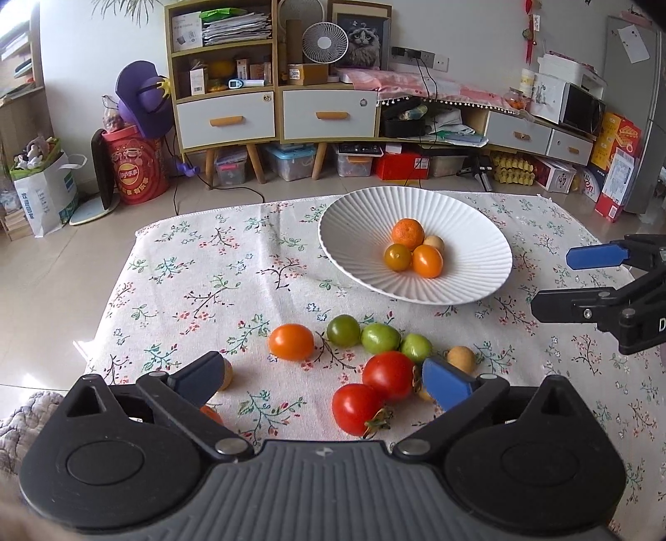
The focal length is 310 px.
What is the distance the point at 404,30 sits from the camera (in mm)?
1033

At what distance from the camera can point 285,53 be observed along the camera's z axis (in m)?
0.944

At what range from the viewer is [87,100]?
36.75 inches

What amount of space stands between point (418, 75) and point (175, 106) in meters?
0.979

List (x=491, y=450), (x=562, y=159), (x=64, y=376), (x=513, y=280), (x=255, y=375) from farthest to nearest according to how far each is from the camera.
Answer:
(x=562, y=159) → (x=64, y=376) → (x=513, y=280) → (x=255, y=375) → (x=491, y=450)

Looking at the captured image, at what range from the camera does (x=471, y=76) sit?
47.13 inches

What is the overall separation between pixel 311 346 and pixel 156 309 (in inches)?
6.67

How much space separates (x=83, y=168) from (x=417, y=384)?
1.644 m

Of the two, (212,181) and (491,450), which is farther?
(212,181)

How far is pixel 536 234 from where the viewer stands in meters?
0.408

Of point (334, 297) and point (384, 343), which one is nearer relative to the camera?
point (384, 343)

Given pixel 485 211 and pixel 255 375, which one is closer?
pixel 255 375

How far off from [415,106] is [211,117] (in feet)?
2.572

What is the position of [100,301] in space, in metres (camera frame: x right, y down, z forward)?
(-0.660, 0.048, 0.747)

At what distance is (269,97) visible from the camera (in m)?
0.957

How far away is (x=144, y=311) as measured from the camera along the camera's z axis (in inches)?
11.14

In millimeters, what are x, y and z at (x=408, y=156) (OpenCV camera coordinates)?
(360, -546, 1210)

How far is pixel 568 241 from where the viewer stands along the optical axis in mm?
397

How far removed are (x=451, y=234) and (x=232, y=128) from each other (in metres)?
0.970

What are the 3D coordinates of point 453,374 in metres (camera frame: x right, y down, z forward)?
(0.049, 0.034, 0.107)

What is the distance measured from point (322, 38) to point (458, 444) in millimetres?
1314

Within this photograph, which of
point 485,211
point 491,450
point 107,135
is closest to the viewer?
point 491,450

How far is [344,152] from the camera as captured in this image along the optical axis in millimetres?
1182
